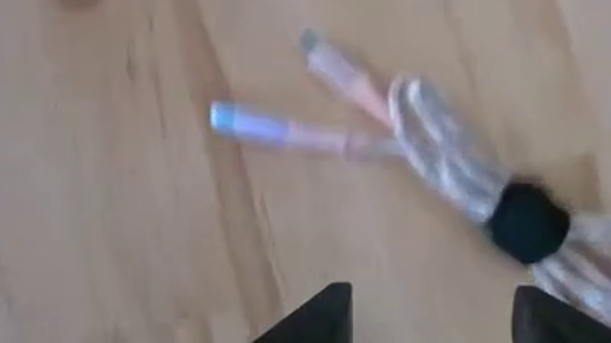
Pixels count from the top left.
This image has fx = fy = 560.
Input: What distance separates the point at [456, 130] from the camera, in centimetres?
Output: about 16.0 cm
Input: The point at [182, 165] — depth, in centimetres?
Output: about 16.4 cm
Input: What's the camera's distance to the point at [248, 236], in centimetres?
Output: about 16.0 cm
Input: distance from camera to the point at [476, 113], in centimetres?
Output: about 18.2 cm
